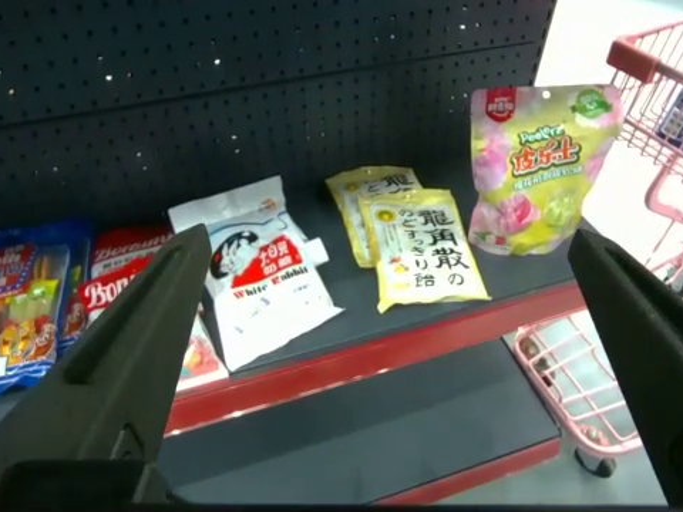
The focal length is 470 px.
[request] So how much further back is the surface at (327, 123) than the surface at (53, 113), then, in cm?
[reply] Approximately 10.9 centimetres.
[request] How far is the surface at (114, 158) from where the picture was taken, in cm?
[reply] About 58.9 centimetres.
[request] how far away is the surface at (308, 241) from the camera in this shot
Report lengths in cm.
[reply] 61.7 centimetres, roughly.
[request] I'd like the distance from the camera to the surface at (177, 481). Report lengths in cm.
[reply] That's 77.9 centimetres.
[request] Let me know the depth of the surface at (652, 383). Report lengths in cm.
[reply] It's roughly 9.2 centimetres from the lens.
